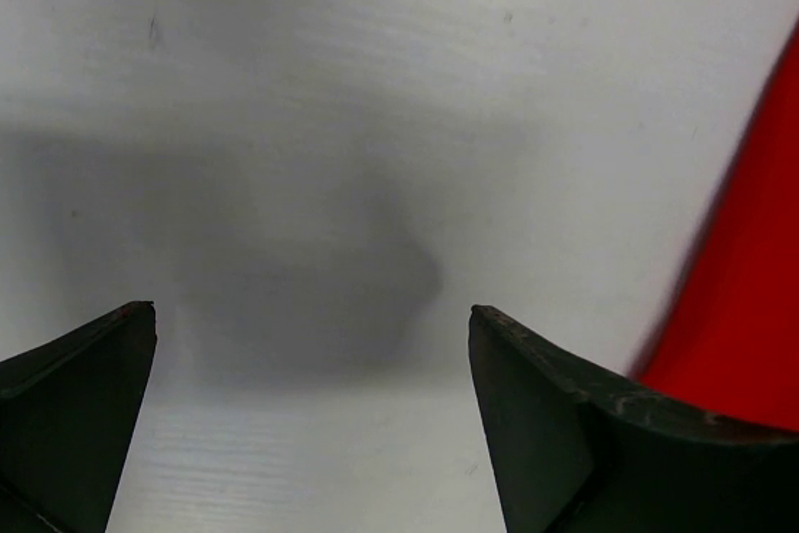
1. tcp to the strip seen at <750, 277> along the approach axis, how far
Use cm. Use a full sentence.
To be level with the strip seen at <750, 277>, the gripper must still advance 2.4 cm.
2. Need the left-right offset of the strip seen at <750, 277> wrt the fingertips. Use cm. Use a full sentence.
The off-center distance of the strip seen at <750, 277> from the gripper centerline is 13.7 cm right.
